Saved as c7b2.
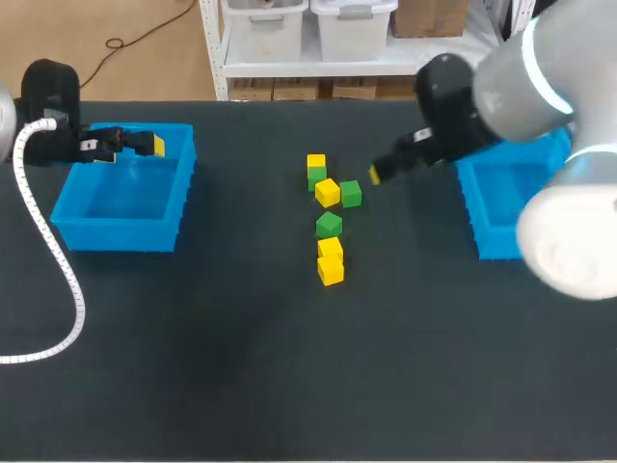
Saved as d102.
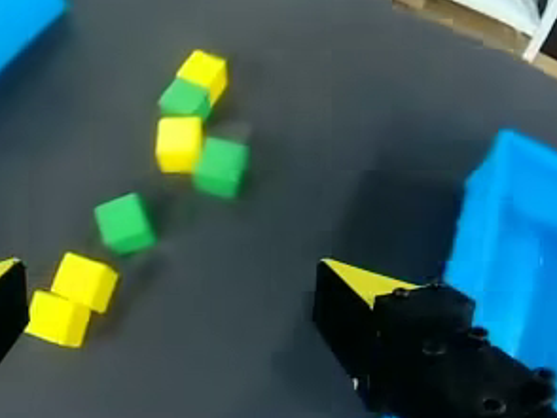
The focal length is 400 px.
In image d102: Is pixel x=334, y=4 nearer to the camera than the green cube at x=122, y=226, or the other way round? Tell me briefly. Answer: The nearer one is the green cube at x=122, y=226.
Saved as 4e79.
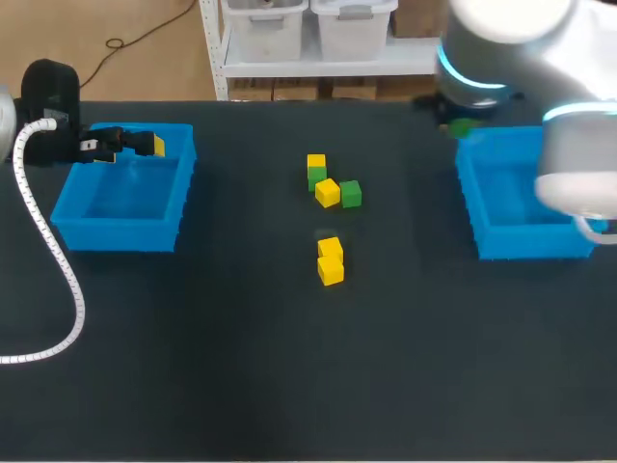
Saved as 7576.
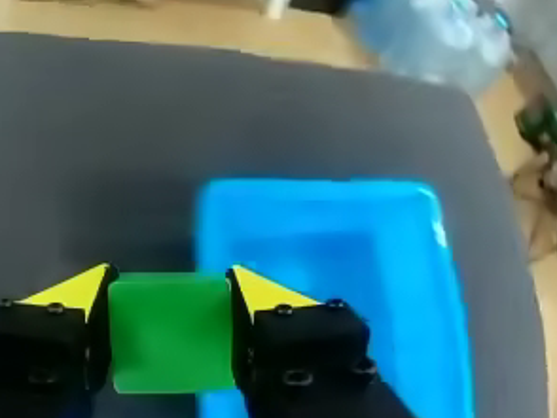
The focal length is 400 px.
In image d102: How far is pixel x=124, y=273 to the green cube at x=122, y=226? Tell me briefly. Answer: 4.0 centimetres or so.
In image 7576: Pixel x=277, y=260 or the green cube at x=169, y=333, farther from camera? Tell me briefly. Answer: pixel x=277, y=260
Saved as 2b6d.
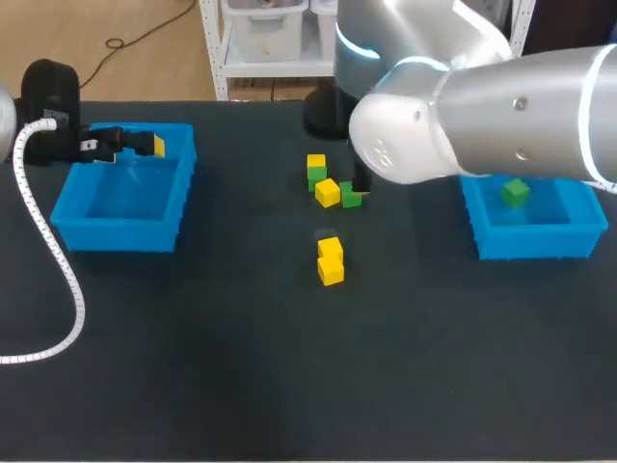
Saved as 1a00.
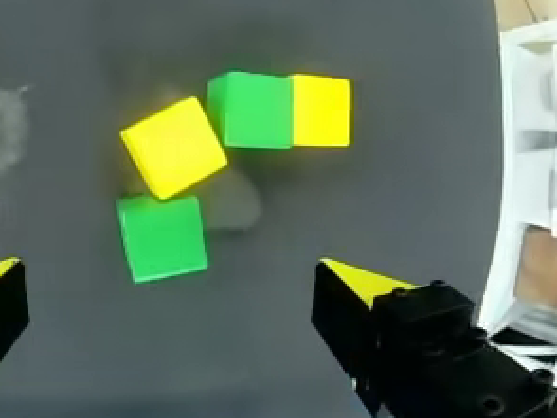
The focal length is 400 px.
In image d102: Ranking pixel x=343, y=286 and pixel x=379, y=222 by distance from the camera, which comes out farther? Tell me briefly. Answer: It would be pixel x=379, y=222.
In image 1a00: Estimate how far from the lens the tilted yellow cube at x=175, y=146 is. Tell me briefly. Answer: Estimated at 14.1 centimetres.
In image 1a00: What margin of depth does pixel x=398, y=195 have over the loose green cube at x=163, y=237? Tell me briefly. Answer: Pixel x=398, y=195 sits 8.2 centimetres further back.
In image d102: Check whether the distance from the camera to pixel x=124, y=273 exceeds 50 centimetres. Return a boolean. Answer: false
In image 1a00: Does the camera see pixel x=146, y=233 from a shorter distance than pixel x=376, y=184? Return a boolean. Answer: true
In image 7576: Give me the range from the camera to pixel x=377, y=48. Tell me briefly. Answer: Maybe 159.8 centimetres.
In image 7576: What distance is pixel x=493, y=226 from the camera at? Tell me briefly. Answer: Looks like 39.8 centimetres.
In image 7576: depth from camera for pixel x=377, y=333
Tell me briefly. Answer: The depth is 29.6 centimetres.
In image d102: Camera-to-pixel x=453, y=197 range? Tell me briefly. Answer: The camera is 30.1 centimetres from pixel x=453, y=197.
